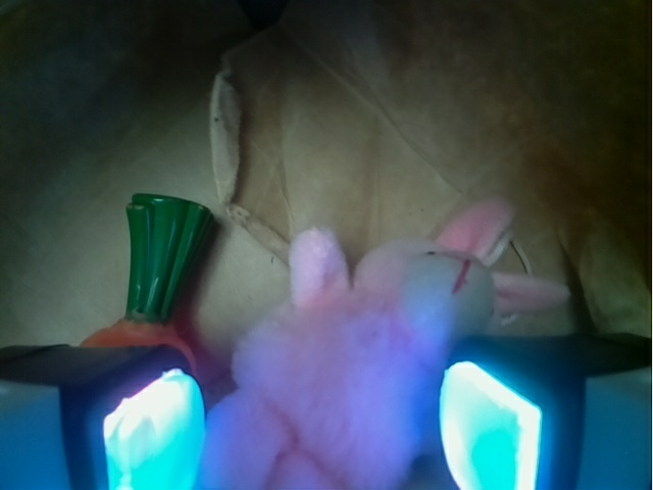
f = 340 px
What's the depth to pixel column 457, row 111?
From the viewpoint of this photo, pixel column 457, row 111 is 0.094 meters away.
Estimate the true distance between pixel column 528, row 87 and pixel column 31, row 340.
Measured in 3D, the distance from pixel column 528, row 87 to pixel column 31, row 340 is 0.146 meters.
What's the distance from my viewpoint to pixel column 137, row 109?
Seen from the camera, pixel column 137, row 109 lies at a depth of 0.090 meters.
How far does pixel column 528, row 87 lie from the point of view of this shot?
The distance between the lens and pixel column 528, row 87 is 0.080 meters.
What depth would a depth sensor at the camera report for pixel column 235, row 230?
The distance from the camera to pixel column 235, row 230 is 0.094 meters.
